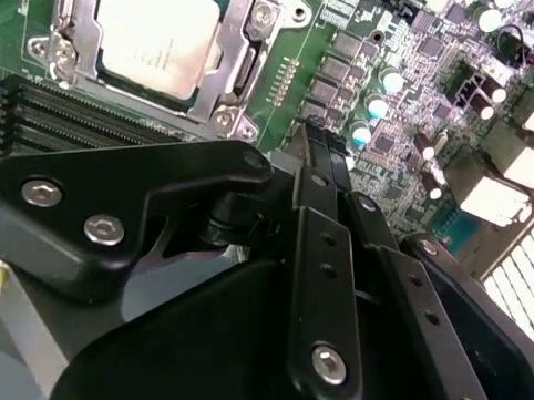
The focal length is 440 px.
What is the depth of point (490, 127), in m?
0.191
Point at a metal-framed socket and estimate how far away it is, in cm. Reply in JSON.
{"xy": [260, 16], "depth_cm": 16.7}
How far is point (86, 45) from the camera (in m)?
0.174
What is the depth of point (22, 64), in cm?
18.7
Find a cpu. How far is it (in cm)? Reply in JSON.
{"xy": [161, 32], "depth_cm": 16.9}
